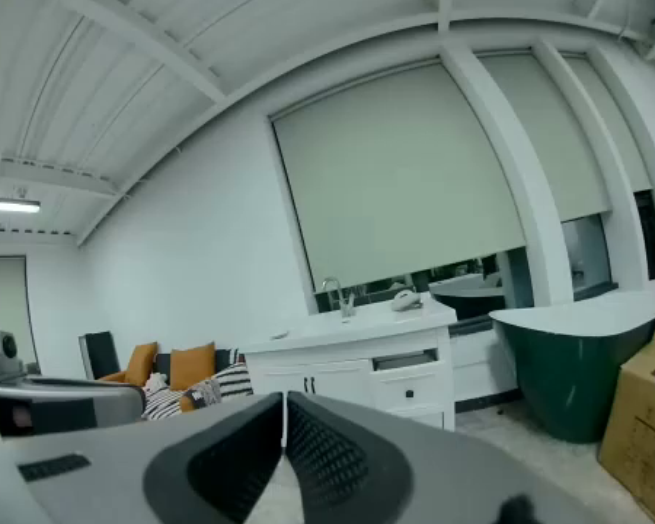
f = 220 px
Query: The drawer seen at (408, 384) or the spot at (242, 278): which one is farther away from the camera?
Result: the spot at (242, 278)
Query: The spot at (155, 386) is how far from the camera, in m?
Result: 1.29 m
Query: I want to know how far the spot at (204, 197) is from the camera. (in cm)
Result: 158 cm
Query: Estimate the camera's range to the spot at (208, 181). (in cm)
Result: 158 cm
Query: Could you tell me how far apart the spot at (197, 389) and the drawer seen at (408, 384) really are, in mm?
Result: 1041 mm
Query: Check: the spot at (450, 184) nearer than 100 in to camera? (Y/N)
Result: Y
